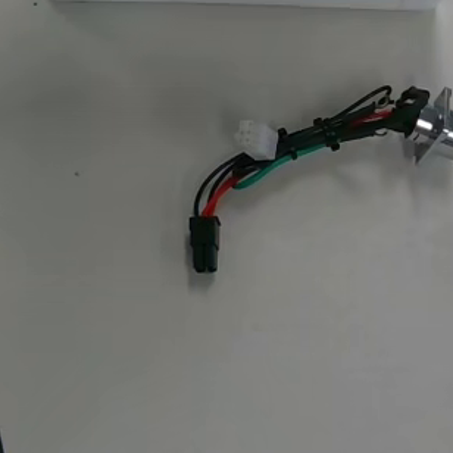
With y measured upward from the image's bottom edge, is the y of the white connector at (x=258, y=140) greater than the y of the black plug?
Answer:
yes
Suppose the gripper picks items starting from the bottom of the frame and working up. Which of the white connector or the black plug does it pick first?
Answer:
the black plug
